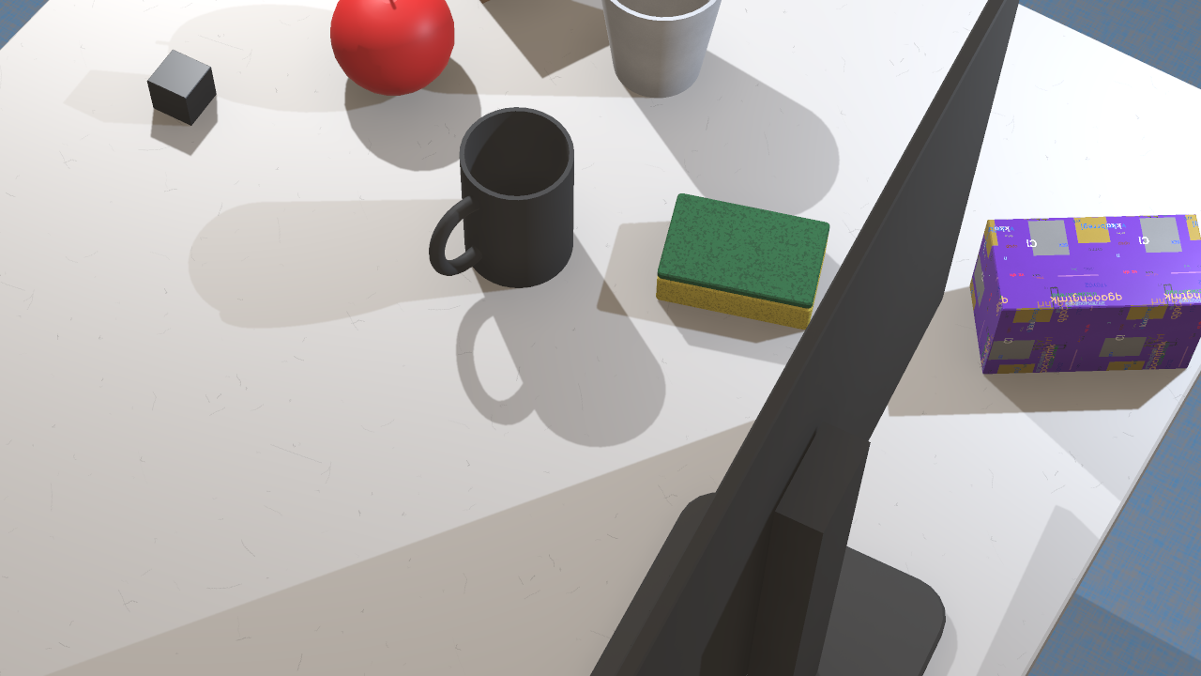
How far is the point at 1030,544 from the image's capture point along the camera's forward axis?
141.4 centimetres

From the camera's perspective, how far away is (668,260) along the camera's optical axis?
4.853 ft

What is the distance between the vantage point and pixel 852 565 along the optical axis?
1.394m

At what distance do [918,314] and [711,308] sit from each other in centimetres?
19.9

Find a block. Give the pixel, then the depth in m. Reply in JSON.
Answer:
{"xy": [182, 87], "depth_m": 1.547}

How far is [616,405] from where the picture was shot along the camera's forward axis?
146.0 centimetres

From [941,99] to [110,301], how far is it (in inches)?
24.44

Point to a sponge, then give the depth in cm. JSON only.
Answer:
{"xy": [742, 261], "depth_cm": 148.0}

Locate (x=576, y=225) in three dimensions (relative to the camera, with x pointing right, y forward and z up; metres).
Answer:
(-0.016, 1.531, 0.073)

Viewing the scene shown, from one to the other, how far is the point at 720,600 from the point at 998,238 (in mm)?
449

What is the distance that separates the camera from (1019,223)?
1.445 m

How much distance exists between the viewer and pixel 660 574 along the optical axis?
4.556 feet

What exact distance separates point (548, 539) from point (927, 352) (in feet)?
0.893

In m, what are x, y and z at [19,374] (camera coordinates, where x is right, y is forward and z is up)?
(-0.362, 1.465, -0.022)

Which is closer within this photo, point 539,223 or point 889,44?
point 539,223

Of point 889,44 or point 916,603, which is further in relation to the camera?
point 889,44

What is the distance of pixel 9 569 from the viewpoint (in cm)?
139.5

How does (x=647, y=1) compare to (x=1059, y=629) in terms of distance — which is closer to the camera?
(x=647, y=1)

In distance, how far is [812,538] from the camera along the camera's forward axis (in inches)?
43.75
